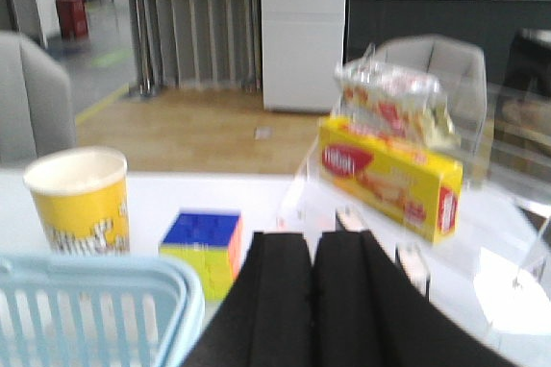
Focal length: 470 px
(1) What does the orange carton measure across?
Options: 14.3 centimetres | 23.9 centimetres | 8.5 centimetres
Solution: 8.5 centimetres
